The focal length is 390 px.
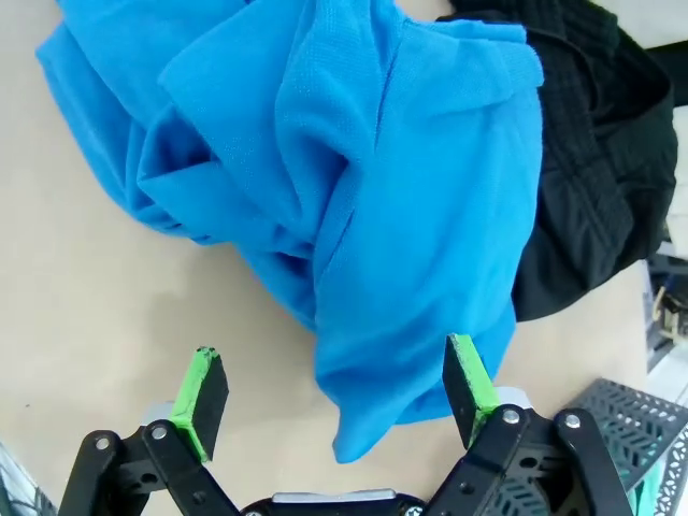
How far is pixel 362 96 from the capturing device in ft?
0.38

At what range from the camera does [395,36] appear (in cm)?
11.2

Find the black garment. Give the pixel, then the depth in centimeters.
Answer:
(593, 205), 21.7 centimeters

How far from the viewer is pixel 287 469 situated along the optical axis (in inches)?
10.17

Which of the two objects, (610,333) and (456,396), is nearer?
(456,396)

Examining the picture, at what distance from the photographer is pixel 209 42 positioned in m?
0.11

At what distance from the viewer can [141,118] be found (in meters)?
0.15

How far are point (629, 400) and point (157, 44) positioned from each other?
1.442 ft

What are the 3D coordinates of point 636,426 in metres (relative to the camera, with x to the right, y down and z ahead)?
(0.255, 0.141, 0.253)

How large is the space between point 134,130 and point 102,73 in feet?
0.10

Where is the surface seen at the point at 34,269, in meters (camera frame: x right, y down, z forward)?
(-0.198, 0.003, 0.195)

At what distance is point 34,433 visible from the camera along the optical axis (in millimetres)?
204

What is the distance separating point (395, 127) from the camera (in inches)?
4.85

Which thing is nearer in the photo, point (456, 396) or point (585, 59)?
point (456, 396)

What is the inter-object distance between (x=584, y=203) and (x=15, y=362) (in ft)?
1.29

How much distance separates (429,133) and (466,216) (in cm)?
3.4

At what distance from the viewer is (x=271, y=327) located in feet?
0.79

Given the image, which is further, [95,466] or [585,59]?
[585,59]
